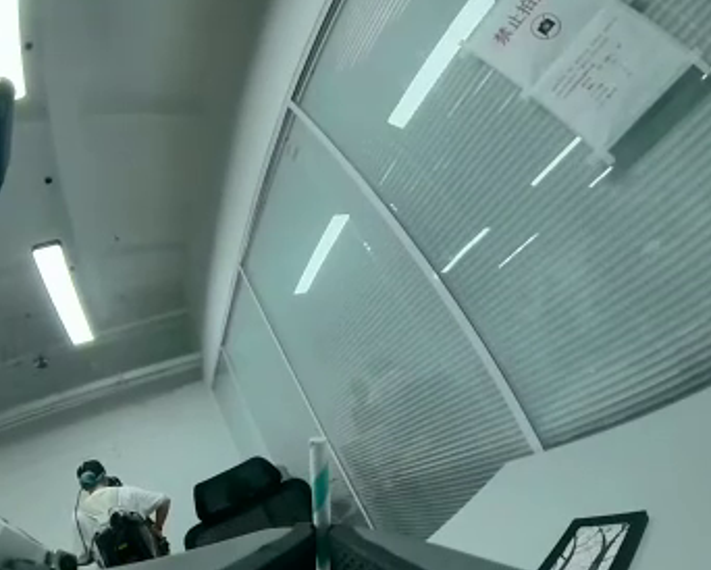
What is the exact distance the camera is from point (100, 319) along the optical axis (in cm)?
298.7

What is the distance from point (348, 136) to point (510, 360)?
966mm

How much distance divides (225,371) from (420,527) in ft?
7.826

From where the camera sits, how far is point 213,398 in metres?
3.419

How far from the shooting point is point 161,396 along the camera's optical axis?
3212 mm

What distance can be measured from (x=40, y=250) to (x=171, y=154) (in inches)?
51.01

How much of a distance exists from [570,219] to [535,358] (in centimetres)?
35.8

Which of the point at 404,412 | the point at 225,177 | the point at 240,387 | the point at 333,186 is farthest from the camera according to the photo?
the point at 240,387

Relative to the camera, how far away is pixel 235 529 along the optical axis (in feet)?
2.758

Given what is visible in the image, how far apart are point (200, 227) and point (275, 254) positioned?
1271 mm

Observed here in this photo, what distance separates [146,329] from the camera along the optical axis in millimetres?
3090

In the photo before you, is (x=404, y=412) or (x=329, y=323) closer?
(x=404, y=412)

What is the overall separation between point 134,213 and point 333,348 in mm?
2396

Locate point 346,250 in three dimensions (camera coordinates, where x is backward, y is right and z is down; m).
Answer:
(-1.298, -0.037, -0.139)

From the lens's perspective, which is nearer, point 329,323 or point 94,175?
point 329,323

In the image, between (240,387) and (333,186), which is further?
(240,387)

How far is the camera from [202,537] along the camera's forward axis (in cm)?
77.6

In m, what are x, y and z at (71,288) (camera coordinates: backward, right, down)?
(-1.811, -2.043, -0.102)

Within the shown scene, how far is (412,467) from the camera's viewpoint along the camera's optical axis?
1125 mm

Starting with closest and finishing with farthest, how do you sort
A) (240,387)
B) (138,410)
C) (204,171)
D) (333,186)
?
(333,186), (204,171), (240,387), (138,410)

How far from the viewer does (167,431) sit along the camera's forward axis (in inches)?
116.45

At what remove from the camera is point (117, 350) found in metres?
3.038

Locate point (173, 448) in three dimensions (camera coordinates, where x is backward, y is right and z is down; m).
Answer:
(-2.859, -2.074, 1.767)
